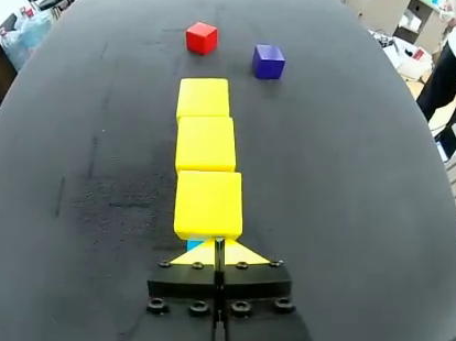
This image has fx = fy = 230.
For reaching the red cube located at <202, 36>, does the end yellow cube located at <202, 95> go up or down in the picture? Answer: up
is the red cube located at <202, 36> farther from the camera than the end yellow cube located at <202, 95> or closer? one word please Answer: farther
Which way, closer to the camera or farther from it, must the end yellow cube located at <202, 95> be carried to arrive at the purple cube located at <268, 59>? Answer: farther
